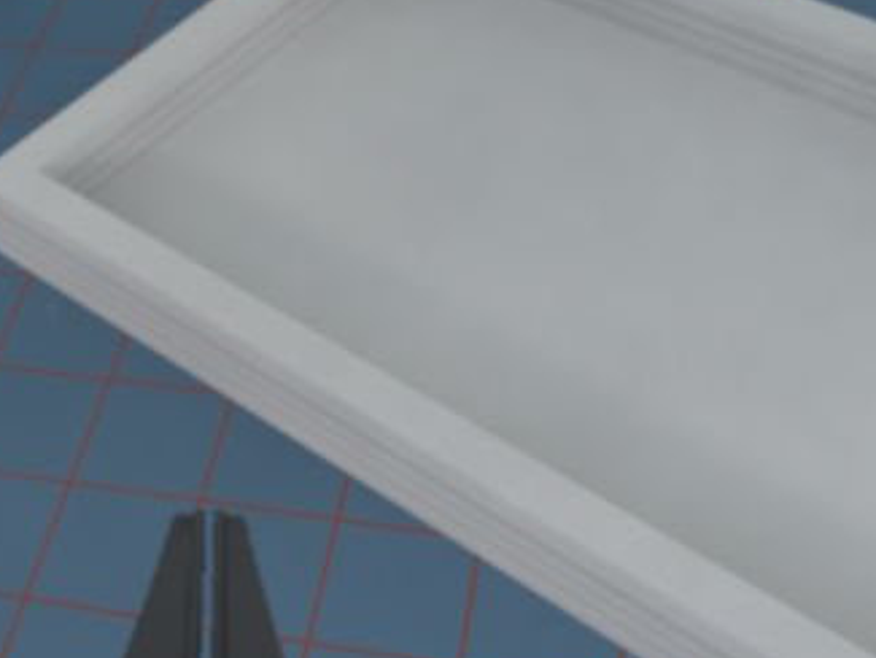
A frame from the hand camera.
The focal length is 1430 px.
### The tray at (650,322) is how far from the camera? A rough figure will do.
229 millimeters

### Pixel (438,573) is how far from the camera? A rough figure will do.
207 millimeters

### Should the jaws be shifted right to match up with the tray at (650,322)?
yep

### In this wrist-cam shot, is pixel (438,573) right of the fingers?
yep

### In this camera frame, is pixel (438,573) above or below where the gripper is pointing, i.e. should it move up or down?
down

